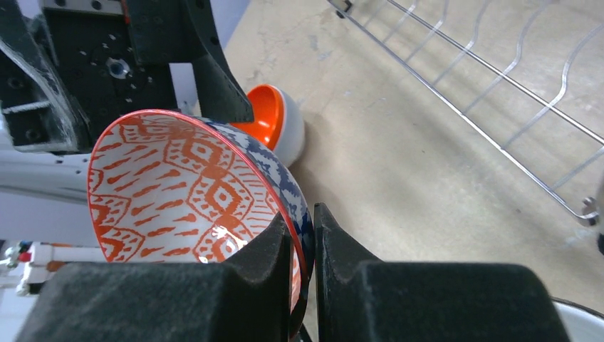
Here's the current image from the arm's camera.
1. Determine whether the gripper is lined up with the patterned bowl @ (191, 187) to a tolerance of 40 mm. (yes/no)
No
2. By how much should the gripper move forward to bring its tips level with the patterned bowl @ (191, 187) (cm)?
2.1 cm in the pointing direction.
